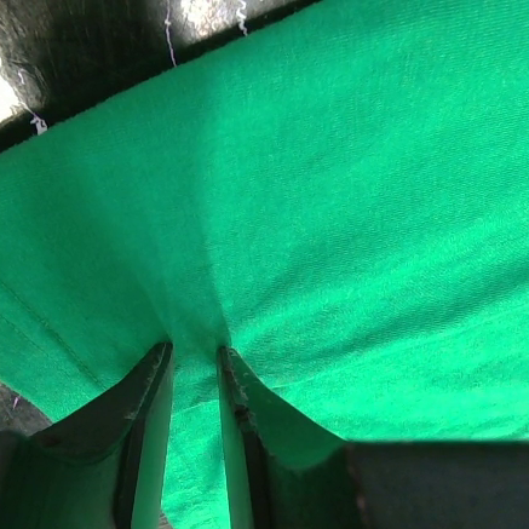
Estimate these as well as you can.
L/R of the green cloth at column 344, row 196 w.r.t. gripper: Right.
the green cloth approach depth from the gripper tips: 1.5 cm.
